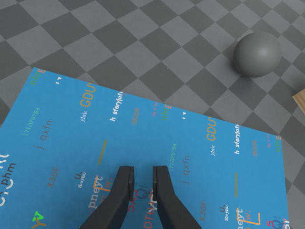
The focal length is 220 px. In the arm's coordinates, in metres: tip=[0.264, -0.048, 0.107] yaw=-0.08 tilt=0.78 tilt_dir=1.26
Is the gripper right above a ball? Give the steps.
Ball: pixel (256, 54)
Going straight down, the gripper lands at: (141, 176)
Offset right in the image ≈ 0.098 m
Offset up in the image ≈ 0.105 m
Image right, in the arm's axes = (cos(yaw), sin(yaw)) = (cos(-0.08), sin(-0.08)) = (0.997, -0.080)
Image up, in the arm's axes = (-sin(yaw), cos(yaw)) = (0.080, 0.997)
Move = offset right × image right + offset up × image up = 0.098 × (0.997, -0.080) + 0.105 × (0.080, 0.997) = (0.106, 0.097) m
Goal = tip + move = (0.264, -0.048) + (0.106, 0.097) = (0.370, 0.049) m
Length of the move = √(0.106² + 0.097²) = 0.144 m
Lined up (within 0.02 m)? 0.144 ≥ 0.02, so no
